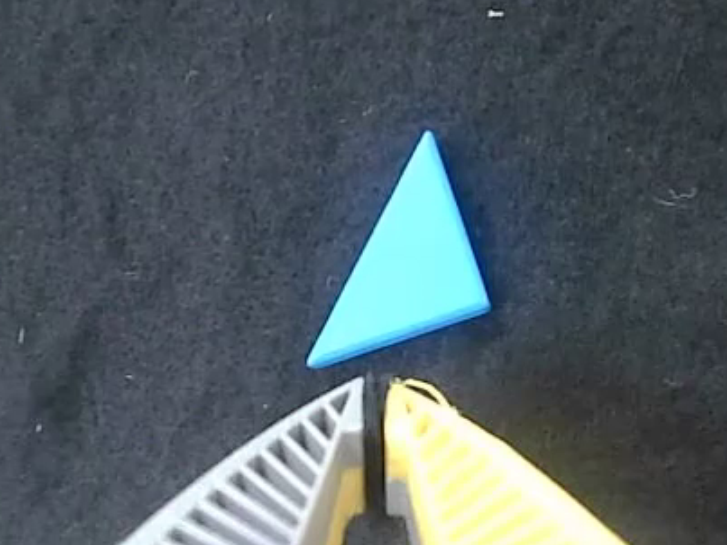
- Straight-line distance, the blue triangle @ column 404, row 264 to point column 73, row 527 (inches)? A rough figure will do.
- I get 3 in.
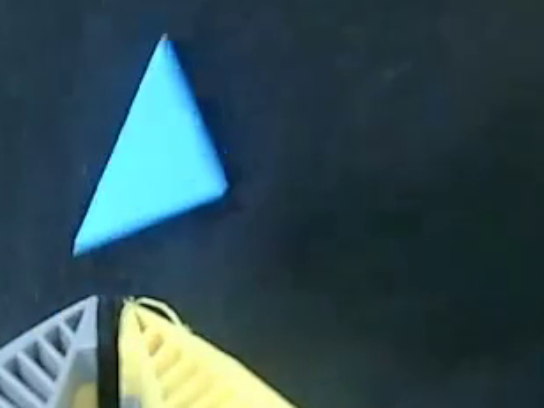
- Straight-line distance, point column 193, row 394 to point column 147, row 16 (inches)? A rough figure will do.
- I get 4 in.
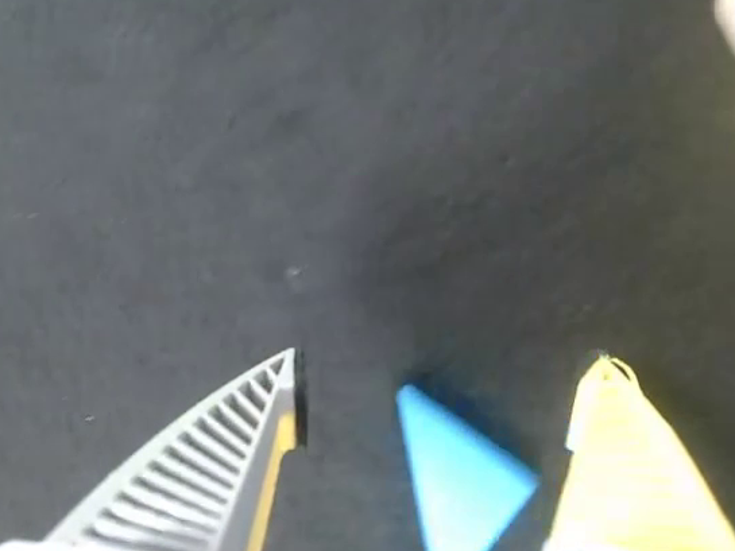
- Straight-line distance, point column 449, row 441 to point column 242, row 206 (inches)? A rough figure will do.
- I get 3 in.
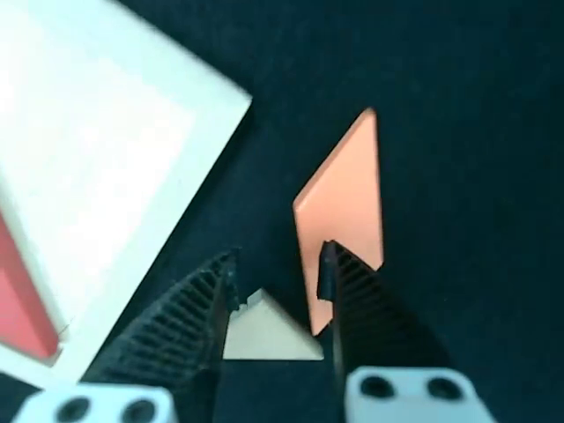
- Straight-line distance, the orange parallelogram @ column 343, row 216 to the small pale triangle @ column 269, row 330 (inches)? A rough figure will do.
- I get 2 in.
